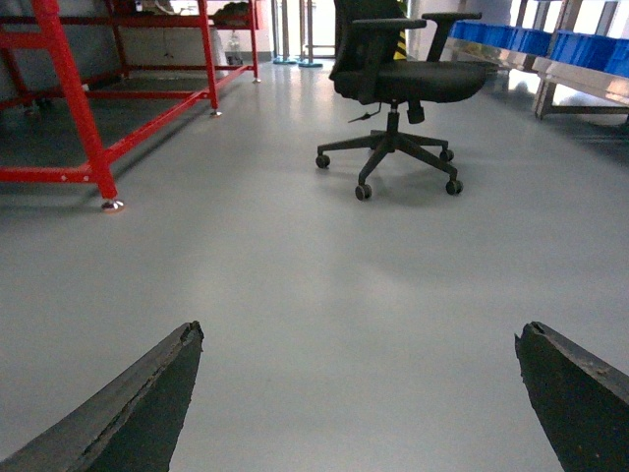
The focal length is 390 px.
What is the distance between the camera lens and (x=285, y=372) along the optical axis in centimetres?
81.5

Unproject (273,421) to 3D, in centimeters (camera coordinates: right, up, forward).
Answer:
(-8.8, -32.9, 72.0)

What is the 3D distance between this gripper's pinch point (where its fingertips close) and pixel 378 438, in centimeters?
68.2

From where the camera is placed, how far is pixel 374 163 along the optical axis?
62.44 inches

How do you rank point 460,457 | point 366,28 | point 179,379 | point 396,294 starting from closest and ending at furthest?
1. point 179,379
2. point 460,457
3. point 396,294
4. point 366,28

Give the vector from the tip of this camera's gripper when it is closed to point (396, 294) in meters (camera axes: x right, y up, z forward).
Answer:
(0.188, -0.112, 0.932)

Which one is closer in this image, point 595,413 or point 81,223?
point 595,413

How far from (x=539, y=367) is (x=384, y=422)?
2.312 ft

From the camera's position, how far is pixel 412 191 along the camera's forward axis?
1.60 m

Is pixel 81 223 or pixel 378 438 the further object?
pixel 81 223

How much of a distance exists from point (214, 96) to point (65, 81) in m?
1.46

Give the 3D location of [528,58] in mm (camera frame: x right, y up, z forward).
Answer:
(1319, 1181, 2487)

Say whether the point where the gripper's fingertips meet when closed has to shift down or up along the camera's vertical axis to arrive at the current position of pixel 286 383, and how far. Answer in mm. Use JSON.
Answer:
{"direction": "down", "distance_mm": 260}

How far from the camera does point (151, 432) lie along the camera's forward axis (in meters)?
0.08

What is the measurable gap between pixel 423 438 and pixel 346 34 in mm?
1334

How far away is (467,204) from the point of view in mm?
1504

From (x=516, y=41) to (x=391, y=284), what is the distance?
2.46 m

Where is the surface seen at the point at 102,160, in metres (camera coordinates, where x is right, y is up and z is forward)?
(-0.760, 0.287, 1.356)

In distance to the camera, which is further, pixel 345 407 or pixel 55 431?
pixel 345 407

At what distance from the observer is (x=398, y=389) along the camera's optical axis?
2.556 ft

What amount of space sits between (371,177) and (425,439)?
3.995 feet

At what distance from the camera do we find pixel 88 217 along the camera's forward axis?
4.568 feet

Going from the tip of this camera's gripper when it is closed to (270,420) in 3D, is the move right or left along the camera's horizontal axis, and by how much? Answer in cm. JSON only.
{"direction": "left", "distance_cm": 10.3}

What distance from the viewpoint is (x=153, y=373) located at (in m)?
0.08

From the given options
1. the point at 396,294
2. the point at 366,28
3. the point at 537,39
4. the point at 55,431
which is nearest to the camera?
the point at 55,431

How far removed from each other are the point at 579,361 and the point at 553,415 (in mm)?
15

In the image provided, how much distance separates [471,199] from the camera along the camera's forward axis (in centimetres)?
154.0
